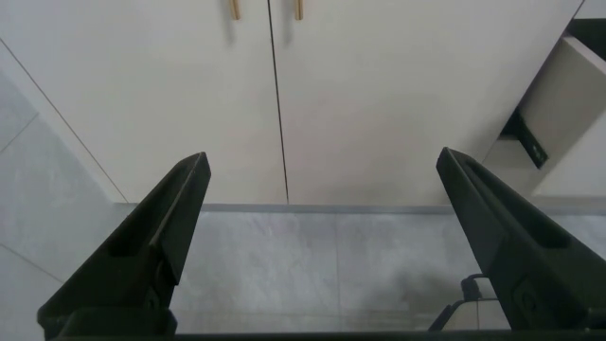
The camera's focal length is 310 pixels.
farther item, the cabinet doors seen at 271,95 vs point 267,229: point 267,229
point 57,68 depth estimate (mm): 469
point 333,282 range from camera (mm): 706
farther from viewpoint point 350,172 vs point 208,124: point 350,172
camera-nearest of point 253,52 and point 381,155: point 253,52
